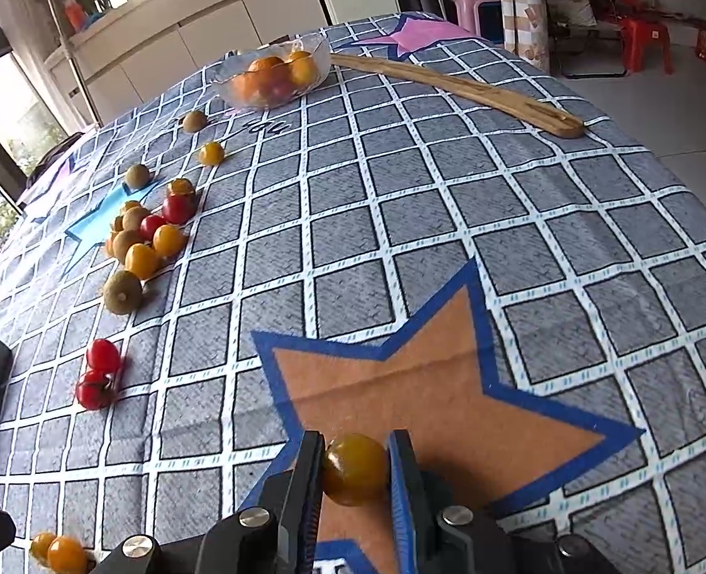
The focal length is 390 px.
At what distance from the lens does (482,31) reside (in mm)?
1386

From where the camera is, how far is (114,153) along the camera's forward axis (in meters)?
0.465

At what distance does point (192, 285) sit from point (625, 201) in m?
0.246

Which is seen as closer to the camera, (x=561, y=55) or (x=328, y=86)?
(x=328, y=86)

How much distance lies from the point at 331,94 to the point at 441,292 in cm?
26.1

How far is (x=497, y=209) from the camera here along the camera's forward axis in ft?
0.616

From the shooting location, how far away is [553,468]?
0.105 meters

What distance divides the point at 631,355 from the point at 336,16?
1633mm

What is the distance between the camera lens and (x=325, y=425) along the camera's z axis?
0.138 metres

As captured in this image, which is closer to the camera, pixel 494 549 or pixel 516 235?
pixel 494 549

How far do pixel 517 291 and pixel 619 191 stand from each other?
3.96 inches

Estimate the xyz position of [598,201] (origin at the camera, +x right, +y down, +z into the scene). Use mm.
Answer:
(131, -51, 176)

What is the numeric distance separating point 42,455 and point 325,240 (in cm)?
21.7

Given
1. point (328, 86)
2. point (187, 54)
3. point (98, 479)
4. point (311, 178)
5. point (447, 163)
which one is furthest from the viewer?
point (187, 54)

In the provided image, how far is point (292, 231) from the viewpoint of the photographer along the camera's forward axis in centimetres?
21.6

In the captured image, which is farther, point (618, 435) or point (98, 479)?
point (98, 479)

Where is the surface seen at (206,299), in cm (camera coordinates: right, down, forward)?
(-7.9, 0.5, 19.9)

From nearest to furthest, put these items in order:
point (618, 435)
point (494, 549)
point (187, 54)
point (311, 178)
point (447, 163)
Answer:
point (494, 549) < point (618, 435) < point (447, 163) < point (311, 178) < point (187, 54)

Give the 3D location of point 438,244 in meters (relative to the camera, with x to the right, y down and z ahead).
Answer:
(0.040, -0.021, 0.182)

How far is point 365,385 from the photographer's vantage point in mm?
144

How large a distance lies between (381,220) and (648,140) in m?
1.466

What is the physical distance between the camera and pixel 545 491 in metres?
0.101

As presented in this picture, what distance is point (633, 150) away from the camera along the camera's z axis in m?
0.192
